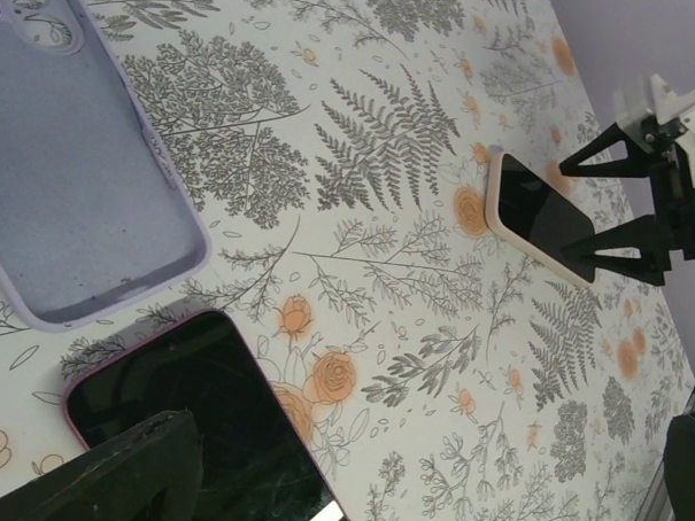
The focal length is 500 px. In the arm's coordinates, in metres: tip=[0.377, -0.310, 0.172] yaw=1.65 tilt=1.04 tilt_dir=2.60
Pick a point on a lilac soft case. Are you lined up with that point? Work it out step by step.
Lilac soft case: pixel (58, 183)
Where the gripper would land if it went straight down: (164, 437)
Gap right in the image: about -0.056 m
Gap up in the image: about 0.098 m
Image right, in the arm's axes = (cos(yaw), sin(yaw)) = (cos(1.65), sin(1.65)) = (-0.079, 0.997)
Image up, in the arm's axes = (-sin(yaw), cos(yaw)) = (-0.997, -0.079)
Move = gap right * image right + gap up * image up = -0.056 * (-0.079, 0.997) + 0.098 * (-0.997, -0.079) = (-0.093, -0.064) m
Goal = tip + move = (0.377, -0.310) + (-0.093, -0.064) = (0.284, -0.374) m
Distance to move = sqrt((-0.093)^2 + (-0.064)^2) = 0.113 m
Lined up (within 0.02 m)? 0.113 >= 0.02, so no
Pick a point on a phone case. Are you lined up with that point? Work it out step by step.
Phone case: pixel (494, 223)
Where the gripper would land if it went straight down: (164, 437)
Gap right in the image: about 0.219 m
Gap up in the image: about 0.158 m
Image right, in the arm's axes = (cos(yaw), sin(yaw)) = (cos(1.65), sin(1.65)) = (-0.079, 0.997)
Image up, in the arm's axes = (-sin(yaw), cos(yaw)) = (-0.997, -0.079)
Move = gap right * image right + gap up * image up = 0.219 * (-0.079, 0.997) + 0.158 * (-0.997, -0.079) = (-0.175, 0.206) m
Goal = tip + move = (0.377, -0.310) + (-0.175, 0.206) = (0.202, -0.104) m
Distance to move = sqrt((-0.175)^2 + 0.206^2) = 0.270 m
Lined up (within 0.02 m)? 0.270 >= 0.02, so no
